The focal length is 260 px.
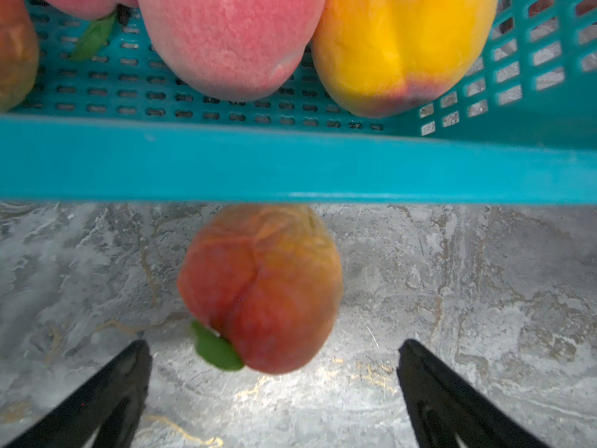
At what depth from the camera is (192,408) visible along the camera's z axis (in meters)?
0.14

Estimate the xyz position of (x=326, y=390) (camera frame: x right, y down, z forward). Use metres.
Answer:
(0.015, 0.090, 0.158)

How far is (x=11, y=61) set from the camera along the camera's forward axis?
3.53 inches

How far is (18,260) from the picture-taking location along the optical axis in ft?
0.39

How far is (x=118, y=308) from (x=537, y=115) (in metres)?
0.21

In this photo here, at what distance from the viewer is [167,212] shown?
138 millimetres

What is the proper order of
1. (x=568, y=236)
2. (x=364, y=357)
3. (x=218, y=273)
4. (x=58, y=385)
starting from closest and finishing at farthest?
(x=218, y=273)
(x=58, y=385)
(x=364, y=357)
(x=568, y=236)

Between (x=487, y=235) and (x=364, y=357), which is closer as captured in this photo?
(x=364, y=357)

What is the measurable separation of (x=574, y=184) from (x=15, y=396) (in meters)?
0.23

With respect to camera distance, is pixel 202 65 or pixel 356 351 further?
pixel 356 351

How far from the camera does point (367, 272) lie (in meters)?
0.17

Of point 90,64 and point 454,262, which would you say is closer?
point 90,64

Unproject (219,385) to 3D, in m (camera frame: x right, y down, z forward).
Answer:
(-0.043, 0.081, 0.142)

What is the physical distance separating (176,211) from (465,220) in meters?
0.19

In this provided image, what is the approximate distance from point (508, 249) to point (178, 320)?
0.22 metres

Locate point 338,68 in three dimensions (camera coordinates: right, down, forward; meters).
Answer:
(0.018, -0.068, 0.120)

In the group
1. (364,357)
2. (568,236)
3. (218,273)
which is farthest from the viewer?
(568,236)

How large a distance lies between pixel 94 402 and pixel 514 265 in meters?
0.24

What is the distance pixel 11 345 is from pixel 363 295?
0.18m

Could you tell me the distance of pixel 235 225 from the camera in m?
0.10

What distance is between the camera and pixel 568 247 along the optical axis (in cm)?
21.4

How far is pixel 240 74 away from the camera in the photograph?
103mm

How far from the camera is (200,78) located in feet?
0.35
